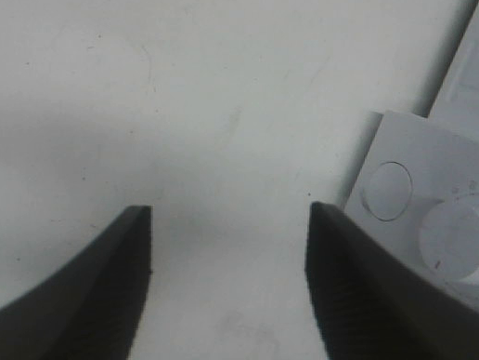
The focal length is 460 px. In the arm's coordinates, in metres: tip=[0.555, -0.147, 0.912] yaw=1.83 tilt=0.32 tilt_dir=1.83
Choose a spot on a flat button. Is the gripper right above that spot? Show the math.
Flat button: pixel (389, 191)
Going straight down, the gripper lands at: (136, 79)
Offset right in the image ≈ 0.143 m
Offset up in the image ≈ -0.069 m
Image right, in the arm's axes = (cos(yaw), sin(yaw)) = (cos(1.83), sin(1.83)) = (-0.256, 0.967)
Image up, in the arm's axes = (-sin(yaw), cos(yaw)) = (-0.967, -0.256)
Move = offset right × image right + offset up × image up = 0.143 × (-0.256, 0.967) + (-0.069) × (-0.967, -0.256) = (0.030, 0.156) m
Target = tip + move = (0.555, -0.147) + (0.030, 0.156) = (0.585, 0.009) m
Distance to move = √(0.030² + 0.156²) = 0.159 m
Lined up (within 0.02 m)? 0.159 ≥ 0.02, so no
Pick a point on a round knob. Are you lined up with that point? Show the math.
Round knob: pixel (463, 241)
Going straight down, the gripper lands at: (136, 79)
Offset right in the image ≈ 0.127 m
Offset up in the image ≈ -0.054 m
Image right, in the arm's axes = (cos(yaw), sin(yaw)) = (cos(1.83), sin(1.83)) = (-0.256, 0.967)
Image up, in the arm's axes = (-sin(yaw), cos(yaw)) = (-0.967, -0.256)
Move = offset right × image right + offset up × image up = 0.127 × (-0.256, 0.967) + (-0.054) × (-0.967, -0.256) = (0.020, 0.137) m
Target = tip + move = (0.555, -0.147) + (0.020, 0.137) = (0.575, -0.010) m
Distance to move = √(0.020² + 0.137²) = 0.138 m
Lined up (within 0.02 m)? 0.138 ≥ 0.02, so no
